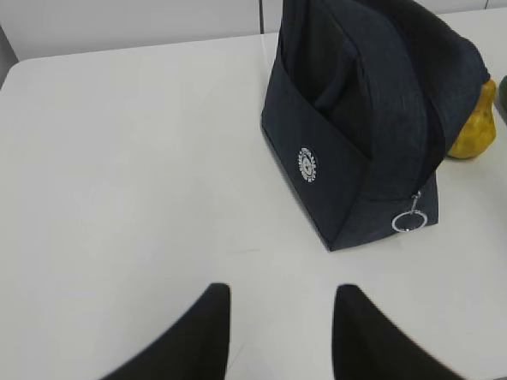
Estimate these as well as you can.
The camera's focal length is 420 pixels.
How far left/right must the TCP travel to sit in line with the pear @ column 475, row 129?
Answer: 18.7 centimeters to the right
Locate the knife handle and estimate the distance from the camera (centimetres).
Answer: not visible
